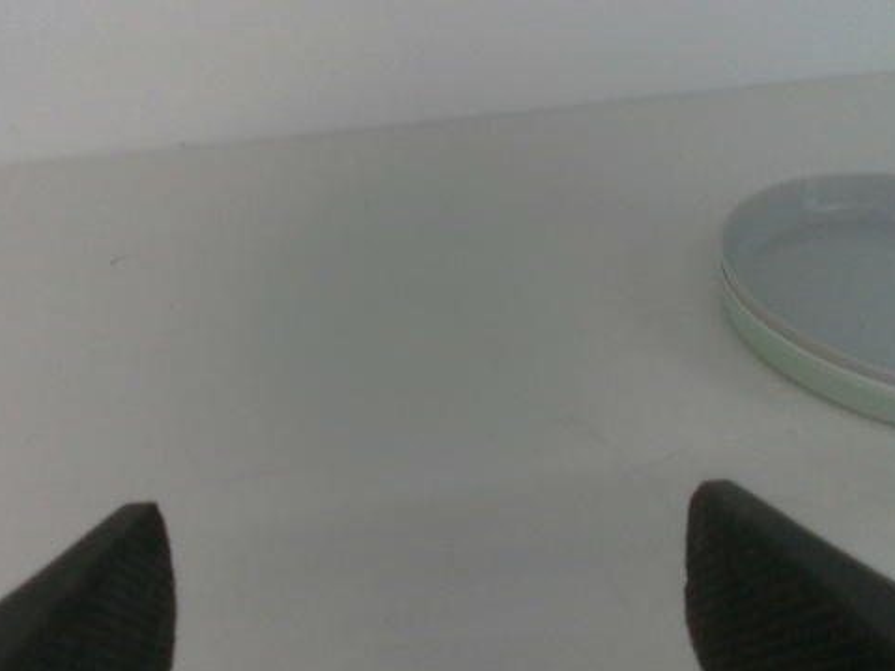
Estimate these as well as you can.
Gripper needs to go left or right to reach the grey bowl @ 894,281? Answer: Right
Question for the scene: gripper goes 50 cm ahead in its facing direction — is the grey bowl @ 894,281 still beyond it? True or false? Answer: False
